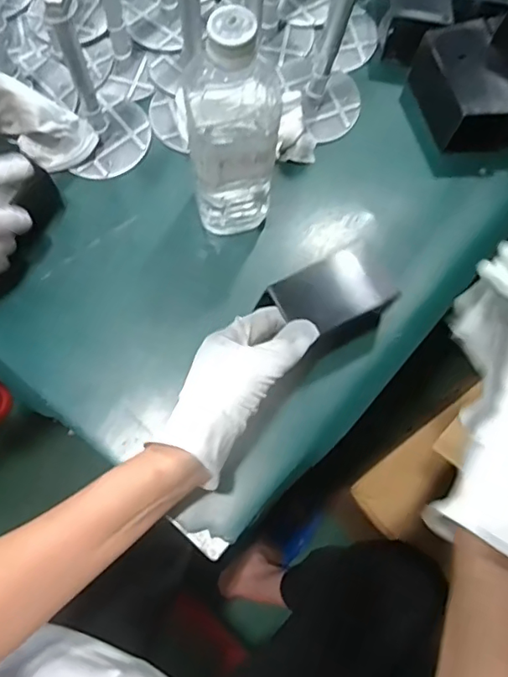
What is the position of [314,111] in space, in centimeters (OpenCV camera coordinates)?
(5.9, -22.3, 53.4)

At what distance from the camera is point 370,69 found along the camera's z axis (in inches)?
22.14

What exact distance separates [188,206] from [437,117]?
25.2 cm

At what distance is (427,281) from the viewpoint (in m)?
0.496

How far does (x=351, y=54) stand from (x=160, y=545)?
0.530m

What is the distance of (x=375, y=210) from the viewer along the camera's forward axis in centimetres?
52.0

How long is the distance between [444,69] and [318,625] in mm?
635

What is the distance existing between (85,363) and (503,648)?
1.196 feet

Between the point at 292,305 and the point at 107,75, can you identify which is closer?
the point at 292,305

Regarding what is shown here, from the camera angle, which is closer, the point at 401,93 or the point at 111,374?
the point at 111,374

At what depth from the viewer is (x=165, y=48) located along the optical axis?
0.549 metres

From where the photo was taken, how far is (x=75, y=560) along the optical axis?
0.351 m

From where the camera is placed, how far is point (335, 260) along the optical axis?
1.422 feet

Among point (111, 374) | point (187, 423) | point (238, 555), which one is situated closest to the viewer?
point (187, 423)

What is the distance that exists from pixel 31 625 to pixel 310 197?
425 millimetres

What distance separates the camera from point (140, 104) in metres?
0.536

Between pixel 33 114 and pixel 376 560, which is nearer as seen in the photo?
pixel 33 114

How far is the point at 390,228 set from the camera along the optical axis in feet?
1.689

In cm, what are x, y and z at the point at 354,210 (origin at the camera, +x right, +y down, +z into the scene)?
(9.5, -12.2, 52.0)

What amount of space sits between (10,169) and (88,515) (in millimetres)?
278

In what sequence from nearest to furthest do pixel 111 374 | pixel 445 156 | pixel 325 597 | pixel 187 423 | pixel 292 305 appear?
pixel 187 423
pixel 292 305
pixel 111 374
pixel 445 156
pixel 325 597

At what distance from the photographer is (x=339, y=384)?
46.4 centimetres

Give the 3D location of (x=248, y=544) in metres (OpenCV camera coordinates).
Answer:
(-0.011, 0.389, 0.995)
